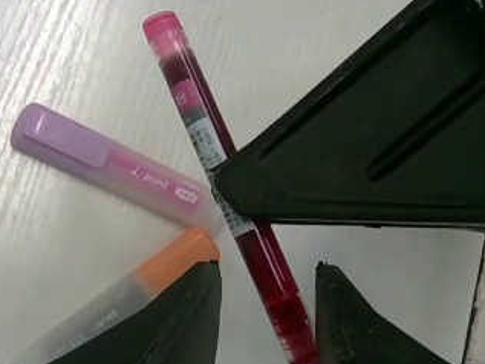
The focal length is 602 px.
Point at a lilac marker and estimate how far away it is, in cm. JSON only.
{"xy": [107, 158], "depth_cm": 30.4}
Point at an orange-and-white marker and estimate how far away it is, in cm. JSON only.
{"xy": [122, 296], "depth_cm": 30.4}
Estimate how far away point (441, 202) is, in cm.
13.9
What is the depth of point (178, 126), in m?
0.336
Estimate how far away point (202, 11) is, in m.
0.349
